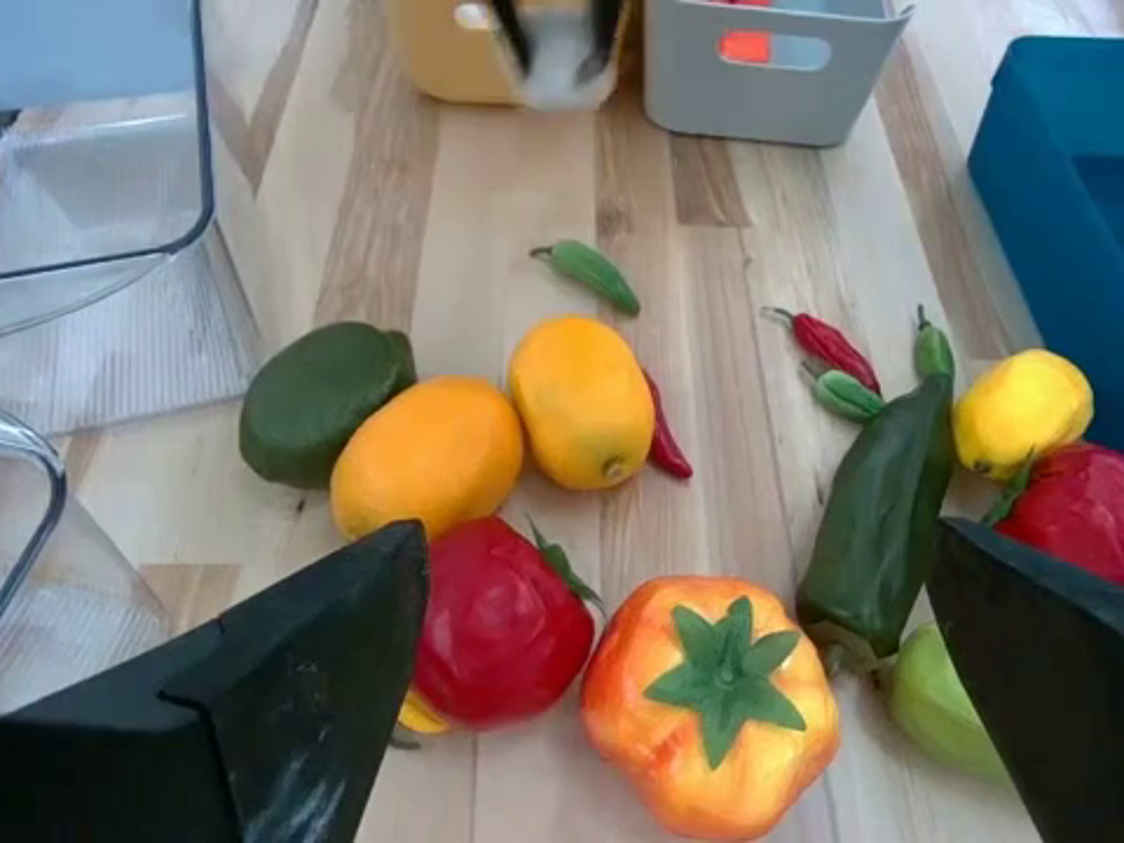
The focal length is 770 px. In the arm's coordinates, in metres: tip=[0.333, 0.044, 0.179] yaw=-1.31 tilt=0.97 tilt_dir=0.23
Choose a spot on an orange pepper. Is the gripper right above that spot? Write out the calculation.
Orange pepper: pixel (710, 710)
Where the gripper would land: (626, 764)
Gap right in the picture ≈ 0.023 m
Gap up in the picture ≈ 0.012 m
Picture right, in the arm's axes = (cos(yaw), sin(yaw)) = (cos(-1.31), sin(-1.31)) = (0.258, -0.966)
Picture up, in the arm's axes = (-sin(yaw), cos(yaw)) = (0.966, 0.258)
Move = gap right × picture right + gap up × picture up = 0.023 × (0.258, -0.966) + 0.012 × (0.966, 0.258) = (0.018, -0.019) m
New position = tip + move = (0.333, 0.044) + (0.018, -0.019) = (0.351, 0.025) m
Length of the move = √(0.018² + (-0.019)²) = 0.026 m
Lined up (within 0.02 m)? 0.026 ≥ 0.02, so no
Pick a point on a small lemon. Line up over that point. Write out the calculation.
Small lemon: pixel (1024, 410)
Where the gripper would land: (626, 764)
Gap right in the picture ≈ 0.159 m
Gap up in the picture ≈ 0.133 m
Picture right, in the arm's axes = (cos(yaw), sin(yaw)) = (cos(-1.31), sin(-1.31)) = (0.258, -0.966)
Picture up, in the arm's axes = (-sin(yaw), cos(yaw)) = (0.966, 0.258)
Move = gap right × picture right + gap up × picture up = 0.159 × (0.258, -0.966) + 0.133 × (0.966, 0.258) = (0.170, -0.119) m
New position = tip + move = (0.333, 0.044) + (0.170, -0.119) = (0.503, -0.075) m
Length of the move = √(0.170² + (-0.119)²) = 0.208 m
Lined up before moving (within 0.02 m)? 0.208 ≥ 0.02, so no
